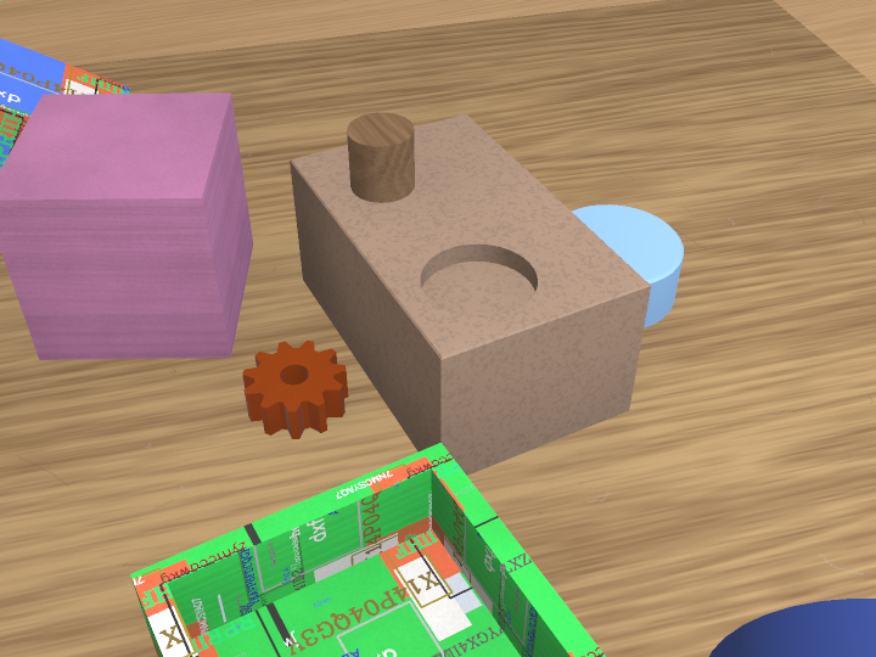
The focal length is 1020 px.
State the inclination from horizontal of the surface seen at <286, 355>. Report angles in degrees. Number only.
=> 0
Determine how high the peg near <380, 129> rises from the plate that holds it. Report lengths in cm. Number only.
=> 2.0
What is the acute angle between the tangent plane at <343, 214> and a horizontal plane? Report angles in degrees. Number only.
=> 1
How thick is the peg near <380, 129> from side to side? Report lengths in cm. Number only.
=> 2.0
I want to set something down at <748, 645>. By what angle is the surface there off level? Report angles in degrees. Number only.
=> 55
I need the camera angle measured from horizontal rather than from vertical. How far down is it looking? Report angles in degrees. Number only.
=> 41
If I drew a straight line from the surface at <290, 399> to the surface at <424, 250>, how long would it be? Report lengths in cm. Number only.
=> 5.9
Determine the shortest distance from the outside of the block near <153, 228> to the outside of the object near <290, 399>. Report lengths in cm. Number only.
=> 1.6
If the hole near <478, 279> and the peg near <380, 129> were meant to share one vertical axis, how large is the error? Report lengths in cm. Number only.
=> 5.5
